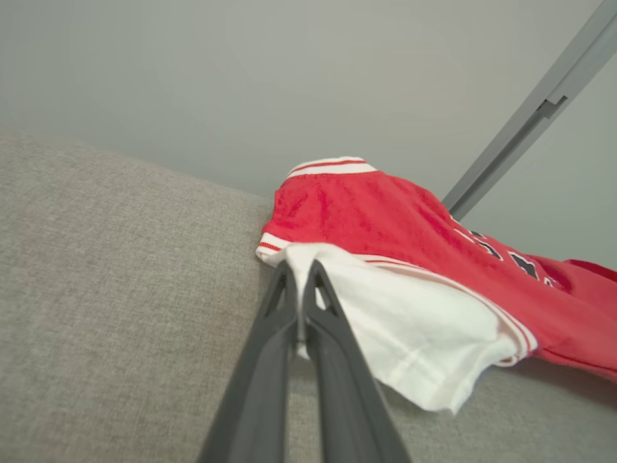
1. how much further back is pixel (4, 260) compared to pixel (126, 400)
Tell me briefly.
Pixel (4, 260) sits deeper in the scene than pixel (126, 400), by 2.0 cm.
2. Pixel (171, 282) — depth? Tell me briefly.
In this image, the depth of pixel (171, 282) is roughly 14.7 cm.
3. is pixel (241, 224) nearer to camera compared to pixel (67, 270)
Nope
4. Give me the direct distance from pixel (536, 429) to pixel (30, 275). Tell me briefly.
A string stretched from pixel (536, 429) to pixel (30, 275) would measure 25.9 cm.
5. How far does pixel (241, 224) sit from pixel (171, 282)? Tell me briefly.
The segment joining pixel (171, 282) and pixel (241, 224) has a length of 6.4 cm.
